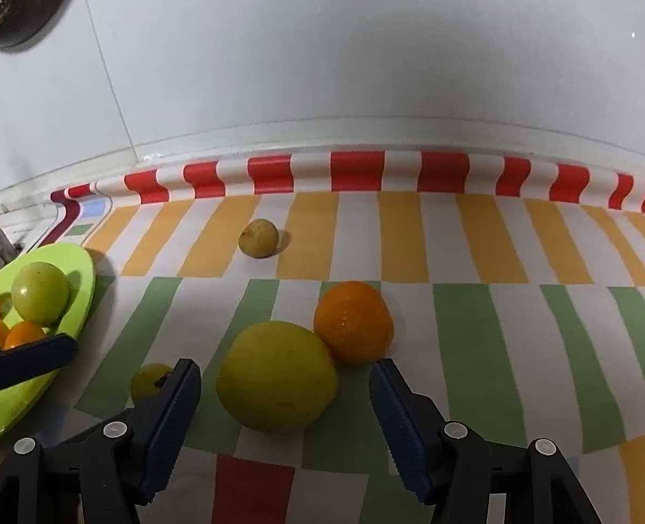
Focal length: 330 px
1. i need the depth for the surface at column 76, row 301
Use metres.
0.189 m
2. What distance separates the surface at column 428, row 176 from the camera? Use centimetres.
26.8 cm
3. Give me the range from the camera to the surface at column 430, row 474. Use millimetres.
64 mm
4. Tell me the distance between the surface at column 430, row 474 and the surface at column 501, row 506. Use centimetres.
8.3 cm
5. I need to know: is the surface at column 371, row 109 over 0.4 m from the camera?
no
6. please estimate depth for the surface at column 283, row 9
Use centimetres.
20.5 cm
